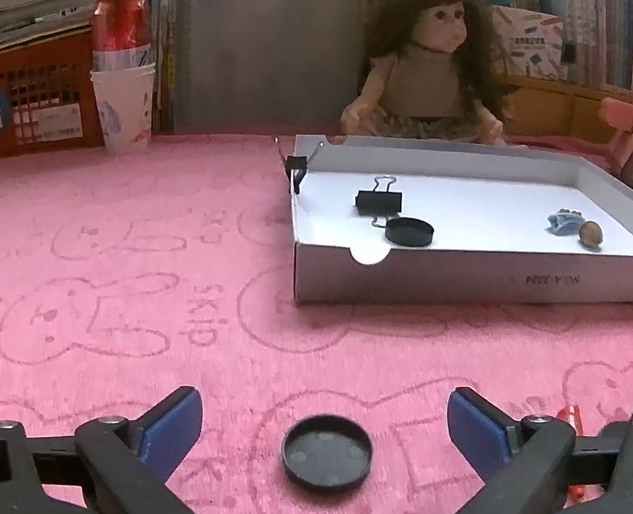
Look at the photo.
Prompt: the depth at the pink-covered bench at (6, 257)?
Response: 29.9 cm

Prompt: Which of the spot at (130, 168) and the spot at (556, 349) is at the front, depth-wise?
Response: the spot at (556, 349)

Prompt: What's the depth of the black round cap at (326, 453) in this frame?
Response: 17.0 cm

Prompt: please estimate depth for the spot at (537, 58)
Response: 59.4 cm

